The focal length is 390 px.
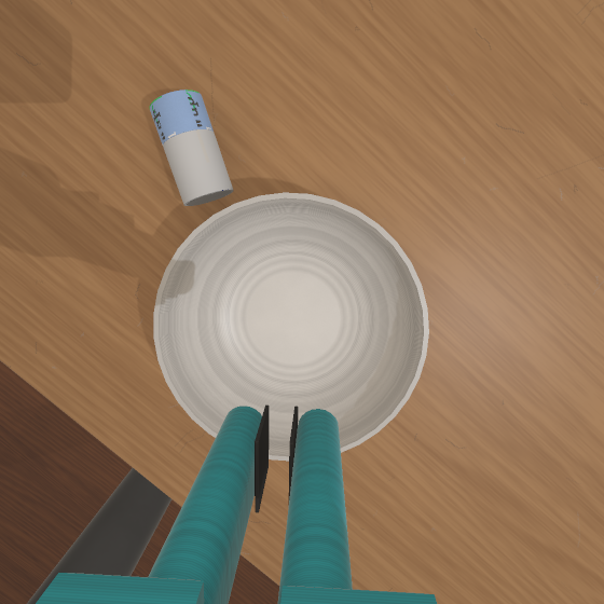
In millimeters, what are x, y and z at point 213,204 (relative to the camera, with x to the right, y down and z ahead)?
(-61, -67, 272)

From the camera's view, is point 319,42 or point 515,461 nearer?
point 319,42

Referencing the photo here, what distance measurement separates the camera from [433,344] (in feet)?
0.931

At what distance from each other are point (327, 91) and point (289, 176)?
59 millimetres

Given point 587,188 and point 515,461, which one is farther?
point 515,461

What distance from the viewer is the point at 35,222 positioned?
278 millimetres

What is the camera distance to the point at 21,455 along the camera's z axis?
3.833ft

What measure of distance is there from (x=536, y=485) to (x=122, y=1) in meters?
0.445

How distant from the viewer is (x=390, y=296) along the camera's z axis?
25.6 centimetres

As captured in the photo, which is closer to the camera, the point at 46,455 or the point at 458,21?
the point at 458,21

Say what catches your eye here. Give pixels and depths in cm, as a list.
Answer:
- battery [191, 147]: 23.4 cm
- bowl [291, 318]: 28.0 cm

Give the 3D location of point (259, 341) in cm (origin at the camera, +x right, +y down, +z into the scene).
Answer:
(-3.1, 2.8, 28.3)

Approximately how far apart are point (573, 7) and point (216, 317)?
300mm

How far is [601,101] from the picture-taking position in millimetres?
253

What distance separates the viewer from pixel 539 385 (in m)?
0.286

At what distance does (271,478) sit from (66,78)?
31.7 cm

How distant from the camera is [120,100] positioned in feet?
0.860

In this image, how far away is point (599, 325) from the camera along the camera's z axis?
0.910 ft
